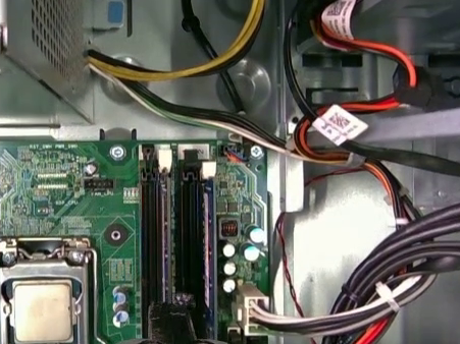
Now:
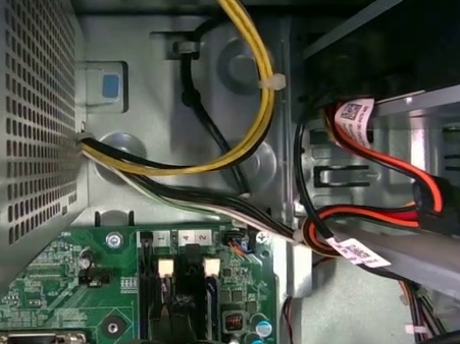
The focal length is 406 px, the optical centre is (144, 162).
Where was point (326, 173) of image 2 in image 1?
[318, 94]
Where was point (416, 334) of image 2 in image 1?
[397, 225]
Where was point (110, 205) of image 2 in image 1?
[114, 123]
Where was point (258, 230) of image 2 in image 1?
[253, 142]
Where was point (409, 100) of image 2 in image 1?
out of view
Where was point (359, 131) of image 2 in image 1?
[343, 25]
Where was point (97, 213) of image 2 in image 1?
[101, 130]
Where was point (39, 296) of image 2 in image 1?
[46, 205]
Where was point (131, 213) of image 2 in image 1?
[133, 130]
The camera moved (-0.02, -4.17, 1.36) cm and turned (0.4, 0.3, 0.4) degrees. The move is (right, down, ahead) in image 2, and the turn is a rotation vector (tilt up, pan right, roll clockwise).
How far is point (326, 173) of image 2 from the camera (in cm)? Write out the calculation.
In image 1: (318, 94)
Lens distortion: small
Without the rotation = (318, 94) rotated by (-0.4, -0.3, -0.4) degrees = (315, 96)
Shift in y = 96 - 173 = -77 px
Pixels from centre = 96 - 162 = -66 px
Depth = (focal length * move down - pixels from centre * move ahead) / shift = (406 * (-4.17) - (-66) * 1.36) / (-77) = (-1693.02 - (-89.76)) / (-77) = -1603.26 / (-77) = 20.8 cm
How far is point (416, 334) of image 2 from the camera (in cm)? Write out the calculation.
In image 1: (397, 225)
Lens distortion: too large to triangulate
Depth ≈ 16.1 cm
